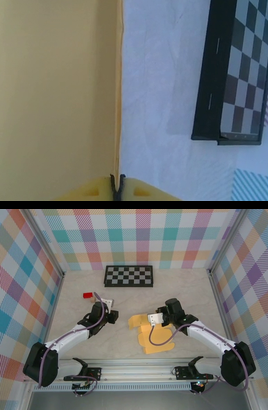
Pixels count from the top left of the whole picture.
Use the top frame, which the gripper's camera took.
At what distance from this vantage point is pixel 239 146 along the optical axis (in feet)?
1.792

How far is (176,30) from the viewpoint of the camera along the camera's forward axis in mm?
351

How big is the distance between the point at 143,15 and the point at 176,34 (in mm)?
70

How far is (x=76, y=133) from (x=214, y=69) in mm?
280

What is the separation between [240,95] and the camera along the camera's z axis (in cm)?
42.4

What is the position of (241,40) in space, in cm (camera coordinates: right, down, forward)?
(15.8, -8.8, 40.9)

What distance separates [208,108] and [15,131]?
27.9 centimetres

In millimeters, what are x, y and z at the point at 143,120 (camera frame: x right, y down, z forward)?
(11, 24, 319)

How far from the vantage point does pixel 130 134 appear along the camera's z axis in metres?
0.305

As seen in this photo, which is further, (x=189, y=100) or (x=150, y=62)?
(x=189, y=100)

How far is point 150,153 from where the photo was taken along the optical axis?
1.103 feet

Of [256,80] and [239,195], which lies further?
[239,195]

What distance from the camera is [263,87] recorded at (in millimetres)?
501

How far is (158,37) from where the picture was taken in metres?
0.324

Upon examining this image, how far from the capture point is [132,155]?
0.310 metres

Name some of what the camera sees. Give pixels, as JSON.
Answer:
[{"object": "paper box", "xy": [34, 98]}]

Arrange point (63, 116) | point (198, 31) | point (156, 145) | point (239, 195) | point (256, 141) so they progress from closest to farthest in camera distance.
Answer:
1. point (63, 116)
2. point (156, 145)
3. point (198, 31)
4. point (256, 141)
5. point (239, 195)

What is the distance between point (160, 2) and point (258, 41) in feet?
0.741
